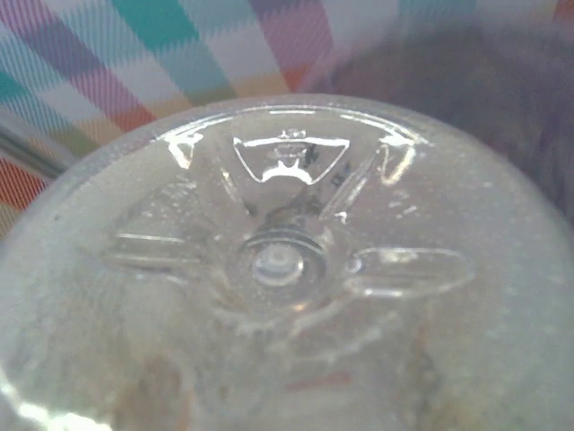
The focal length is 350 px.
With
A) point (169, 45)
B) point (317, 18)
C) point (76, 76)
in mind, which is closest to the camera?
point (317, 18)

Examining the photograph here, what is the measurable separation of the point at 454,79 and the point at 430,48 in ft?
0.127

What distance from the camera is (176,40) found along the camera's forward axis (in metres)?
0.500

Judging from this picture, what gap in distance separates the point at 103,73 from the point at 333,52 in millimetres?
367

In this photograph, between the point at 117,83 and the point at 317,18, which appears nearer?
the point at 317,18

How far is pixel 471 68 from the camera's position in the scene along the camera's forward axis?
1.019 feet

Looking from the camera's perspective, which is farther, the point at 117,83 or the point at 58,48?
the point at 117,83

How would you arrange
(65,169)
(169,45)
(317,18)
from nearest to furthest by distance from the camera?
(317,18) < (169,45) < (65,169)

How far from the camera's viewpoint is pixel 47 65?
1.829 ft

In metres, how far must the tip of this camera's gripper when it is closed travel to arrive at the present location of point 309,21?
0.467

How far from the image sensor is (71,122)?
67.9 centimetres

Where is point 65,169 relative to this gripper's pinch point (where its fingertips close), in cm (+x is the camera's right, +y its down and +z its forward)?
(-51.5, -14.8, 73.6)

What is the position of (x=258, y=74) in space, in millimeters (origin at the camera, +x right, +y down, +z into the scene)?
(-37, -219, 543)

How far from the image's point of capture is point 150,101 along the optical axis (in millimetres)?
614

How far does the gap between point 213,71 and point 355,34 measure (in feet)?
0.719

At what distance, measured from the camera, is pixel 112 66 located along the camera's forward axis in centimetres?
55.1

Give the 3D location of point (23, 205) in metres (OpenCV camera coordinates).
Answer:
(-0.563, -0.025, 0.758)

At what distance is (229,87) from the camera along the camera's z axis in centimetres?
57.0

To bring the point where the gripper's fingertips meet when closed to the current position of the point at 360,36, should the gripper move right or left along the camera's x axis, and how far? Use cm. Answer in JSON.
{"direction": "right", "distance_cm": 10.2}

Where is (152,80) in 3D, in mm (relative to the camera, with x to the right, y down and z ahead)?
(-213, -222, 570)

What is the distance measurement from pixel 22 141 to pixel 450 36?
0.822 metres

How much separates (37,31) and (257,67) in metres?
0.321

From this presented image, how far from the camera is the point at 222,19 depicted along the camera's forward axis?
465 mm

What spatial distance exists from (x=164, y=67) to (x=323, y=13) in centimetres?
25.7

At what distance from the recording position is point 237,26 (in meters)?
0.472
